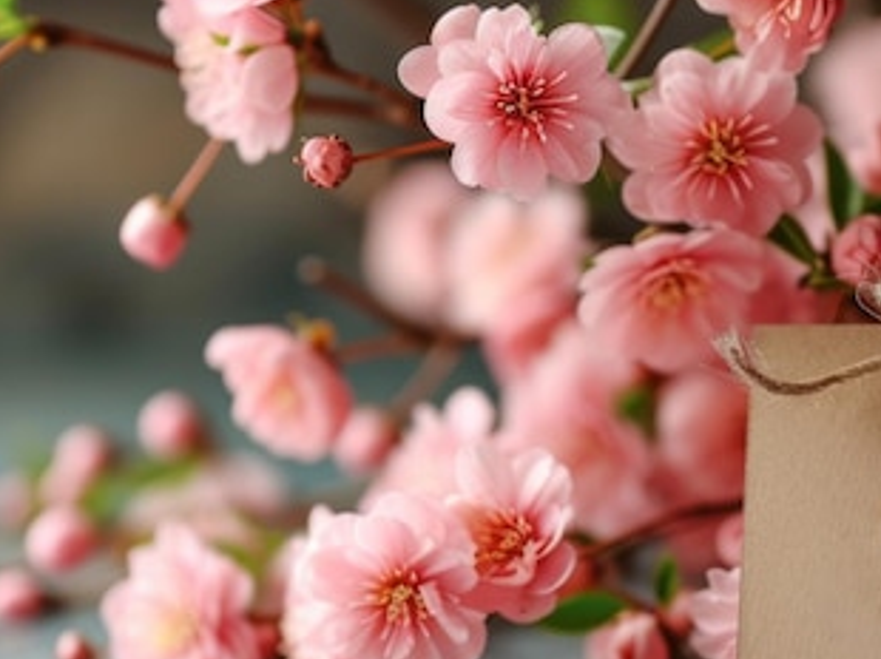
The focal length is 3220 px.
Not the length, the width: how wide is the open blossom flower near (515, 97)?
36 mm
